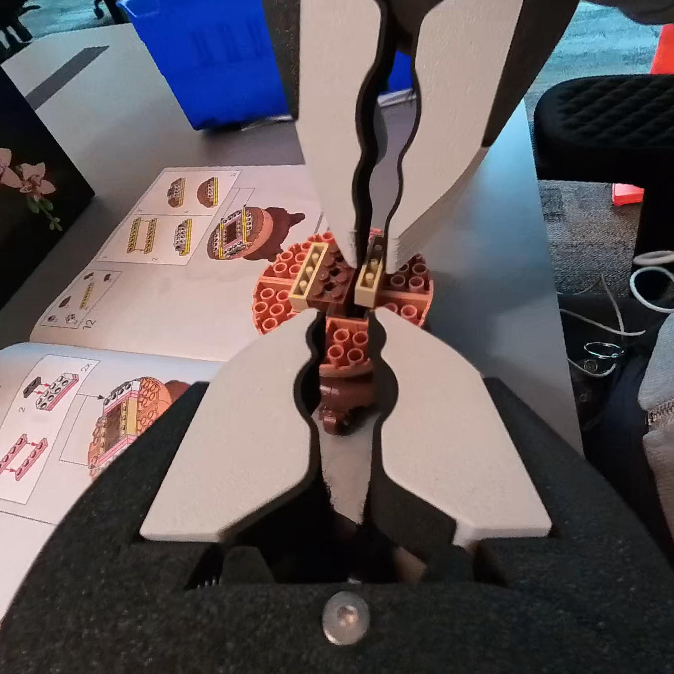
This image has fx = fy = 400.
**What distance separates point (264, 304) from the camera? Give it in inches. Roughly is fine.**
7 in

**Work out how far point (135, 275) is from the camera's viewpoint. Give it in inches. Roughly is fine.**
11 in

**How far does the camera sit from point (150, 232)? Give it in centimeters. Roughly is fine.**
32 cm

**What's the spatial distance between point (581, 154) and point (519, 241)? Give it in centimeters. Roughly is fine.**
14 cm

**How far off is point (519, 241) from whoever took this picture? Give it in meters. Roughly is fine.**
0.25 m

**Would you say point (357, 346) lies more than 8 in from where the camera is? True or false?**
false

